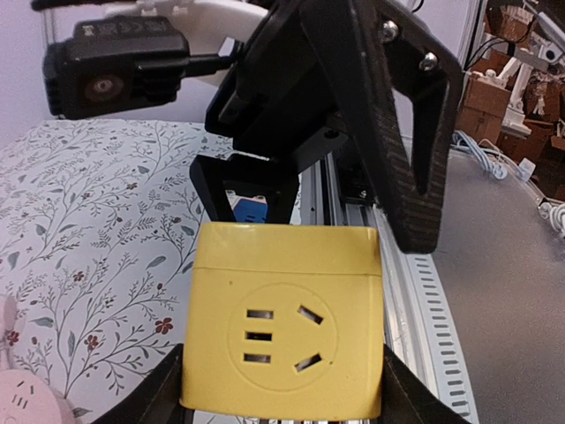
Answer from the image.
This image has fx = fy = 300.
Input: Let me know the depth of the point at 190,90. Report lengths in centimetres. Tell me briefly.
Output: From the lens, the point at 190,90 is about 64 cm away.
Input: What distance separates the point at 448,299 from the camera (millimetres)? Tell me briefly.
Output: Looking through the camera, the point at 448,299 is about 300 mm away.
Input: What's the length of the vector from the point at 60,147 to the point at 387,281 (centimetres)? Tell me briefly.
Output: The distance from the point at 60,147 to the point at 387,281 is 65 cm.
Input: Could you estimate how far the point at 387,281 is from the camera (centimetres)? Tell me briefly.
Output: Along the camera's viewing axis, the point at 387,281 is 32 cm out.
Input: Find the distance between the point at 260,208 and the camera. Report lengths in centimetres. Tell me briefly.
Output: From the viewpoint of this photo, the point at 260,208 is 31 cm away.
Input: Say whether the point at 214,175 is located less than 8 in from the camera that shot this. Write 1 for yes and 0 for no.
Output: 1
